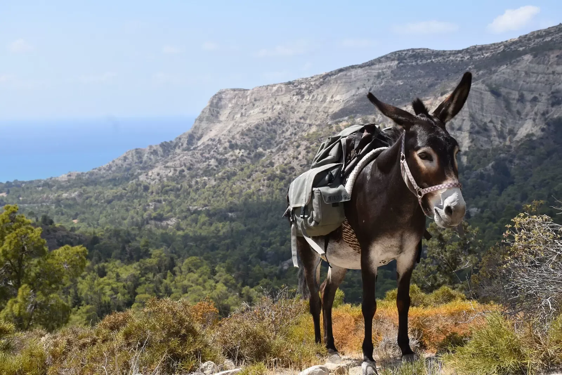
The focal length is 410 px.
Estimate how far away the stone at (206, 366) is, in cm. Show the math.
Endpoints: (199, 367), (216, 367)
Physical span ~ 17.3 cm
Apparent span = 216 - 199 = 17 px
Distance = focal length * physical span / apparent span = 410 * 17.3 / 17 = 417.2 cm
